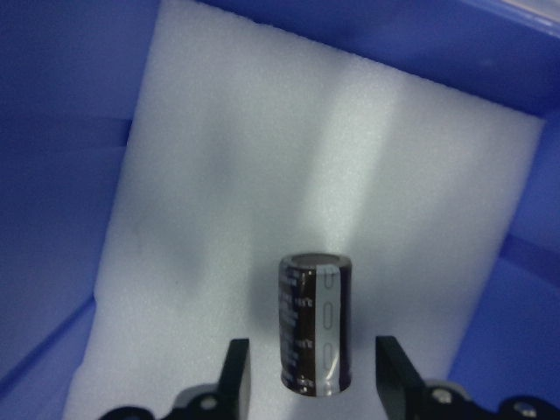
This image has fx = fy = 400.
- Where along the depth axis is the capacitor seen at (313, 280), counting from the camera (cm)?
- Depth: 17.6 cm.
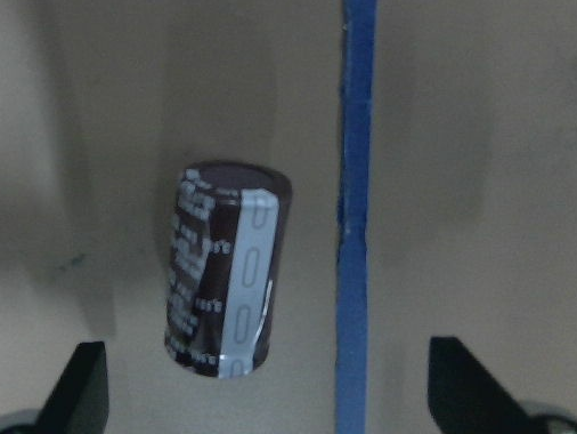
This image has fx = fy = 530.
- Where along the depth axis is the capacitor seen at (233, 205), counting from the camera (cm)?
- Depth: 12.4 cm.
